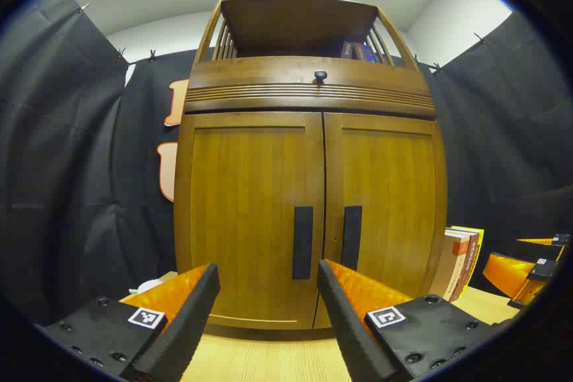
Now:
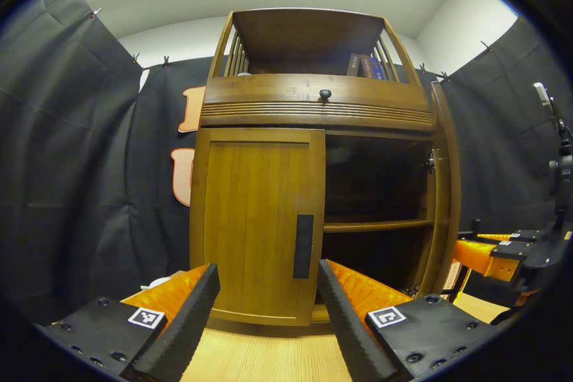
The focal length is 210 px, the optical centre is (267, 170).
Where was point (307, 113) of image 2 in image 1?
[301, 95]
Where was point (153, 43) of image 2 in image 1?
[141, 38]
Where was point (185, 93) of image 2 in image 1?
[171, 86]
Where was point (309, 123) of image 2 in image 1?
[303, 106]
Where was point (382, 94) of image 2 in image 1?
[379, 77]
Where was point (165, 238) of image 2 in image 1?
[155, 237]
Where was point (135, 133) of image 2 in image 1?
[121, 128]
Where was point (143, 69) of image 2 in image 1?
[129, 64]
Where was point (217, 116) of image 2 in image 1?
[203, 101]
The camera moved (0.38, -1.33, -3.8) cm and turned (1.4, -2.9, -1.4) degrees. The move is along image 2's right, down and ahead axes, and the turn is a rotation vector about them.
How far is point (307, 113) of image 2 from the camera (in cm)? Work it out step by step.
In image 1: (301, 95)
Lens distortion: too large to triangulate
Estimated depth ≈ 37.3 cm
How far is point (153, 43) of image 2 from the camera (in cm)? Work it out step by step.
In image 1: (141, 38)
Lens distortion: too large to triangulate
Estimated depth ≈ 126.8 cm
